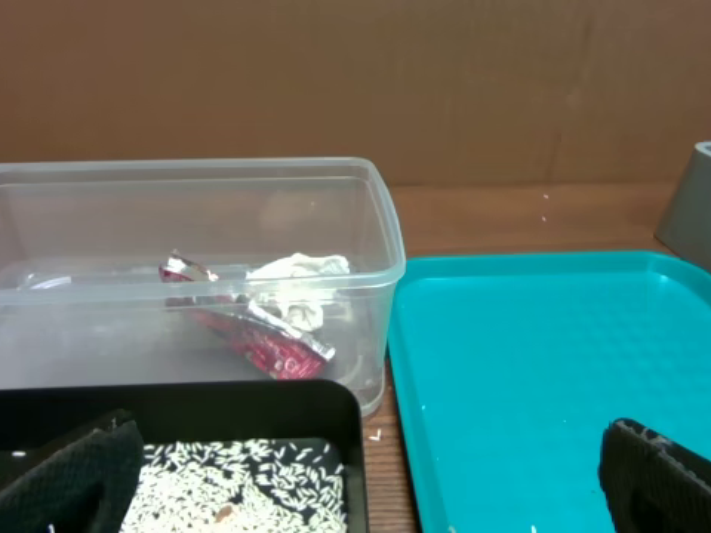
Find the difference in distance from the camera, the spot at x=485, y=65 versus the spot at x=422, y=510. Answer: 310 mm
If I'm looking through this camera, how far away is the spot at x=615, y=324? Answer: 382 mm
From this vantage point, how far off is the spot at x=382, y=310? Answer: 261 mm
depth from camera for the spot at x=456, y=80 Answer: 557 mm
